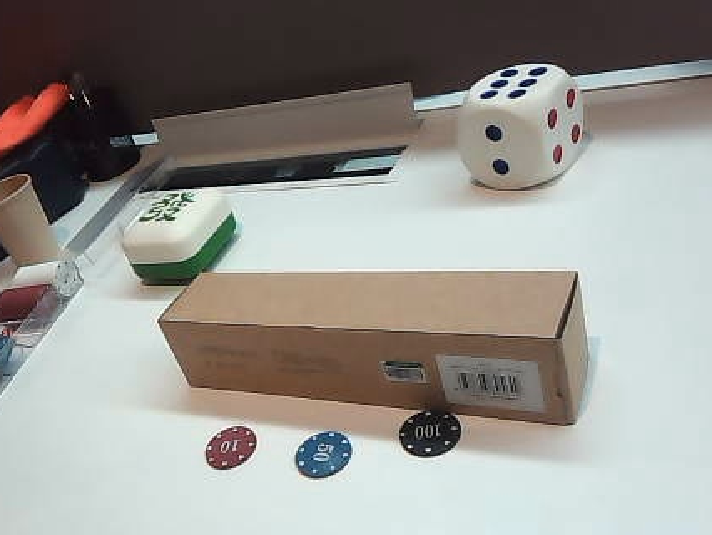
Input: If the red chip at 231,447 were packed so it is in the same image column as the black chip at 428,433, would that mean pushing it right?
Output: Yes
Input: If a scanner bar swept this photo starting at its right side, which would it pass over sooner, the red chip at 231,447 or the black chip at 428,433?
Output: The black chip
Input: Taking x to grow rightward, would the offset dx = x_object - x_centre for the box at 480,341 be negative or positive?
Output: Positive
